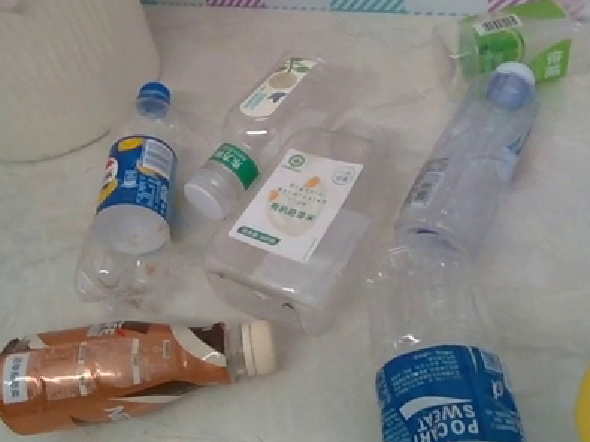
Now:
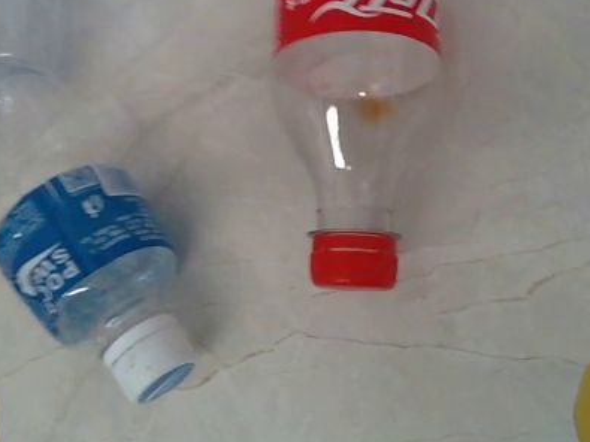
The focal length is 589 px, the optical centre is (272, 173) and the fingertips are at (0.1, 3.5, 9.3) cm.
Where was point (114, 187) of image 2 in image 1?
[507, 383]
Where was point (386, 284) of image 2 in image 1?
out of view
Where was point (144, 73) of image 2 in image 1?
[523, 305]
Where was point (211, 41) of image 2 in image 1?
out of view
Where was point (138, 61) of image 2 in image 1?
[521, 293]
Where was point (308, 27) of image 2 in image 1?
out of view
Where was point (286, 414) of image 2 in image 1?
out of view
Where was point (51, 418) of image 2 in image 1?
out of view
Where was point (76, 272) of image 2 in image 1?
[476, 431]
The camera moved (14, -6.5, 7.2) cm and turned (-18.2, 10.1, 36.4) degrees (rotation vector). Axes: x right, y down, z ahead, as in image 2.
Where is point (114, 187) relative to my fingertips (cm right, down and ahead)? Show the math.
Same point in image 1: (507, 383)
Lens distortion: small
Corrected for the turn = (507, 383) rotated by (18.2, -10.1, -36.4) degrees = (411, 60)
Disparity in x = 411 − 114 = 297 px
Pixels from centre = 411 − 272 = 139 px
Depth = (focal length × move right − pixels from centre × move ahead) / disparity = (589 × 14 − 139 × 7.2) / 297 = (8246 − 1000.8) / 297 = 7245.2 / 297 = 24.4 cm
Right of the camera = (x − centre x) × depth / focal length = (114 − 272) × 24.4 / 589 = -6.5 cm
Down from the camera = (y − centre y) × depth / focal length = (187 − 173) × 24.4 / 589 = 0.6 cm
Offset = (right, down, depth) − fingertips = (-6.5, 0.6, 24.4) − (0.1, 3.5, 9.3) = (-6.6, -2.9, 15.1) cm
Would closing now pinch that exact spot? no
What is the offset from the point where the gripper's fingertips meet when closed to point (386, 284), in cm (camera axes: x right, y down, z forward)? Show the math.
Same point in image 1: out of view, so can't triangulate
Depth by eye ≈ 19.4 cm
Right of the camera = (x − centre x) × depth / focal length = (386 − 272) × 19.4 / 589 = 3.8 cm
Down from the camera = (y − centre y) × depth / focal length = (284 − 173) × 19.4 / 589 = 3.7 cm
Offset = (right, down, depth) − fingertips = (3.8, 3.7, 19.4) − (0.1, 3.5, 9.3) = (3.7, 0.2, 10.1) cm
Would closing now pinch that exact spot? no
